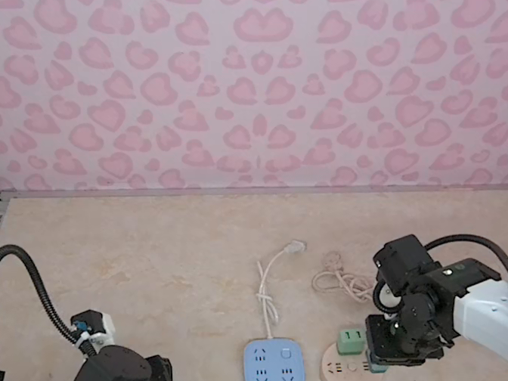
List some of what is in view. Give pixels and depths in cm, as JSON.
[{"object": "blue square power strip", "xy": [274, 368], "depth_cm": 93.3}, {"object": "white power strip cable", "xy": [297, 247], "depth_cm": 111.2}]
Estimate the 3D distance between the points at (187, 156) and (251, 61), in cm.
26.1
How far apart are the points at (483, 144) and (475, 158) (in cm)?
3.7
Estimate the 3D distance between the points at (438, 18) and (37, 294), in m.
0.80
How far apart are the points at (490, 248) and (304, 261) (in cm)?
42.4
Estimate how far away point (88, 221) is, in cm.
121.0
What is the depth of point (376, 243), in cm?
114.2
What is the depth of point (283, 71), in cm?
104.8
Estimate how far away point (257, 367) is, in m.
0.93
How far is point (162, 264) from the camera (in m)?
1.12
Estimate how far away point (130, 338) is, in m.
1.01
